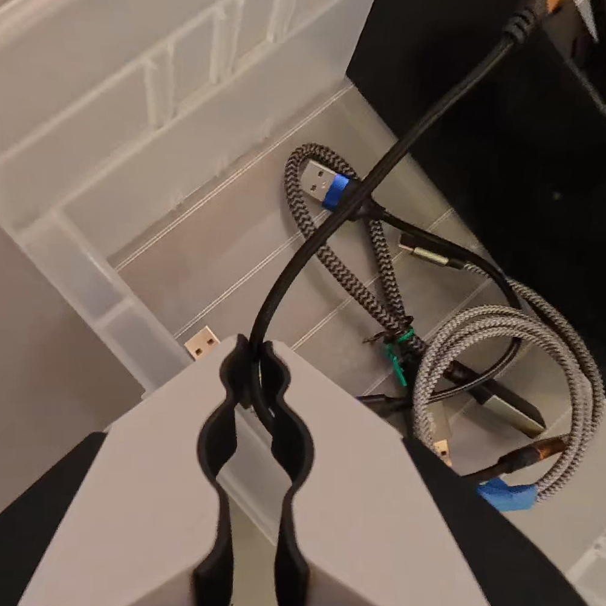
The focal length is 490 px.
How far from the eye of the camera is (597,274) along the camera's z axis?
0.193 m

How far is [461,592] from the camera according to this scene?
6.3 cm

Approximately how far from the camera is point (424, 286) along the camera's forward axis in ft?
0.727

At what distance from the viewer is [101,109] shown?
0.129m

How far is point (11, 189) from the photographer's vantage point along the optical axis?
12.4 centimetres

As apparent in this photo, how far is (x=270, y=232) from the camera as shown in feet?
0.687

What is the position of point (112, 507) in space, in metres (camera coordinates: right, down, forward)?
(-0.031, 0.033, 0.071)

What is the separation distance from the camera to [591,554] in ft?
0.537

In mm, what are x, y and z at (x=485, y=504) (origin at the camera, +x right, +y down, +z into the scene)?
(30, 34, 79)

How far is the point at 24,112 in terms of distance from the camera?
111 millimetres

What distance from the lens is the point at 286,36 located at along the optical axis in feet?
0.567
